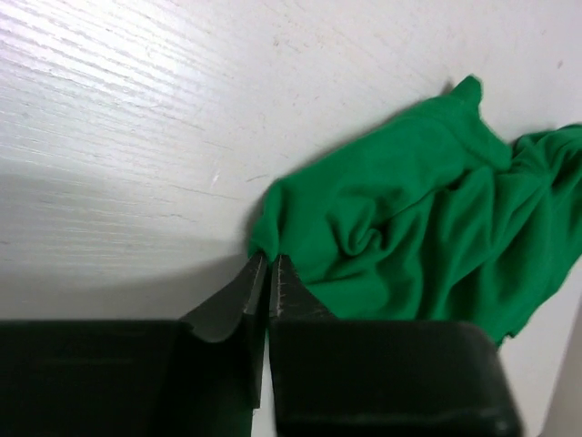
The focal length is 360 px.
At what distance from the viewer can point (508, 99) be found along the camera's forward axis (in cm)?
27.5

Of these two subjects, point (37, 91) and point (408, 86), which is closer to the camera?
point (37, 91)

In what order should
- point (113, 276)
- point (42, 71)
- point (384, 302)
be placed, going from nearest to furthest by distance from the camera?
point (42, 71) < point (113, 276) < point (384, 302)

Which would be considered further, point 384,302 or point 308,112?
point 384,302

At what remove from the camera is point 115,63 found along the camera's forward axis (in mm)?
107

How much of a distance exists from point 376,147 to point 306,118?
0.127ft

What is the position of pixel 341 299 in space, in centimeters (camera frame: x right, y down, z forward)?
(2.8, 3.7, 17.2)

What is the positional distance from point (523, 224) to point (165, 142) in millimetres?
215

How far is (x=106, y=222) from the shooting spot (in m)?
0.115

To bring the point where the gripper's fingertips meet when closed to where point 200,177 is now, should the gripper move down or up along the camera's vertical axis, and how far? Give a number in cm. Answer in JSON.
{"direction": "up", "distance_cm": 3.3}

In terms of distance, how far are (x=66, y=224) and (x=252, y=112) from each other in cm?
7.6

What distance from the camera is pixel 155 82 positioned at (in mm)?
115

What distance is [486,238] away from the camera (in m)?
0.194

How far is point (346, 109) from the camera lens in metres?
0.170

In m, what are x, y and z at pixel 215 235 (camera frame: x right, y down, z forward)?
(-0.027, 0.005, 0.141)

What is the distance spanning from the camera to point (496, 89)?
0.260 meters

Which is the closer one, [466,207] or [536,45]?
[466,207]

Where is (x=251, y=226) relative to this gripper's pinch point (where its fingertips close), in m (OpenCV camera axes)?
(-0.008, -0.015, 0.001)

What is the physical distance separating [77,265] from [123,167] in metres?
0.034

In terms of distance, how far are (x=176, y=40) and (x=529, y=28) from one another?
0.943ft

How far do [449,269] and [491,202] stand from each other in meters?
0.053

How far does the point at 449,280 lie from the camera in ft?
0.607

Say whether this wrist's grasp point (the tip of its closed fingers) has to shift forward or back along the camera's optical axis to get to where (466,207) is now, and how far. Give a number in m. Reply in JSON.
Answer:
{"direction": "forward", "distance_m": 0.051}

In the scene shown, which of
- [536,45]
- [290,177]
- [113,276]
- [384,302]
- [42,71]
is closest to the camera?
[42,71]

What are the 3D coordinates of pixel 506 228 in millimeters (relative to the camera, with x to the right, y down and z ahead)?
(134, 4, 213)

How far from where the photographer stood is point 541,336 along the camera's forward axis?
494mm

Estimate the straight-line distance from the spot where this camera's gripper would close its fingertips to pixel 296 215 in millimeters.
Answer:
22
